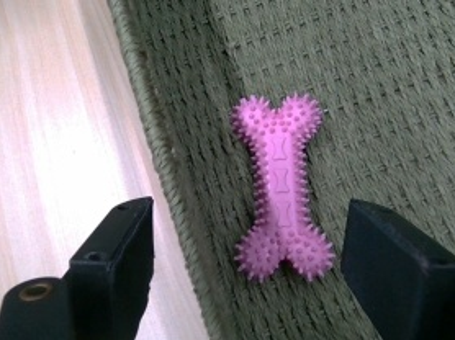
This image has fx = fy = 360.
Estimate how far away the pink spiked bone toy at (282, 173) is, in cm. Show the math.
Actual span ≈ 9.7 cm
Edge pixels: (281, 104), (285, 259)
Apparent span = √((285 - 281)² + (259 - 104)²) = 155 px
Depth = focal length · actual span / apparent span = 360 · 9.7 / 155 = 22.5 cm
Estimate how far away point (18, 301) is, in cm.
6.3
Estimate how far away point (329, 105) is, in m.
0.253
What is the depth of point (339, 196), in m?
0.240
